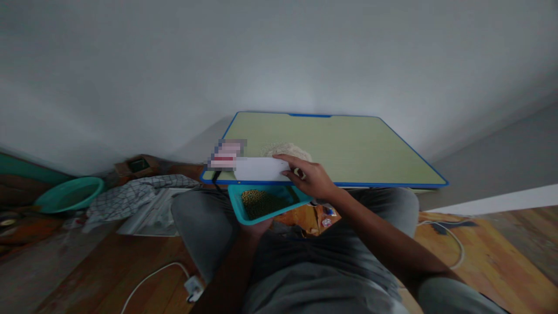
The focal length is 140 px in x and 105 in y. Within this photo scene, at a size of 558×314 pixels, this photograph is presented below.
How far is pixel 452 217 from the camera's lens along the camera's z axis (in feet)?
2.934

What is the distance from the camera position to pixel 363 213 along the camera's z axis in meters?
0.261

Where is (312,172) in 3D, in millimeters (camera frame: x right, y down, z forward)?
(51, 35, 251)

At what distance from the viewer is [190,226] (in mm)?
377

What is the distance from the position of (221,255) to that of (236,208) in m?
0.184

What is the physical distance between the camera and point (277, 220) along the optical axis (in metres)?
0.886

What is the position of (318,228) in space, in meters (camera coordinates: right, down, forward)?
(0.206, 0.575, 0.845)

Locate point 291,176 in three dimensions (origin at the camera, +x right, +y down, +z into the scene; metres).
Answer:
(0.015, 0.052, 0.288)

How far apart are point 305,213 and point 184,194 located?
2.383ft

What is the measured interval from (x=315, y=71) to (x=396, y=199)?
67.6cm

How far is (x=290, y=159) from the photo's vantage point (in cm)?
25.4

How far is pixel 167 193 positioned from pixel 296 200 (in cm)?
88.5

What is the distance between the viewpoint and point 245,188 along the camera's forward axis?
0.437 m

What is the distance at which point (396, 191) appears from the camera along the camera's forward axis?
18.33 inches

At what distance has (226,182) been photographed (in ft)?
1.072

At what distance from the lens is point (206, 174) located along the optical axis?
338 mm

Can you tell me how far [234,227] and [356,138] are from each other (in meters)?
0.651

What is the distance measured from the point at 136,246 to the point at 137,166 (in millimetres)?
636
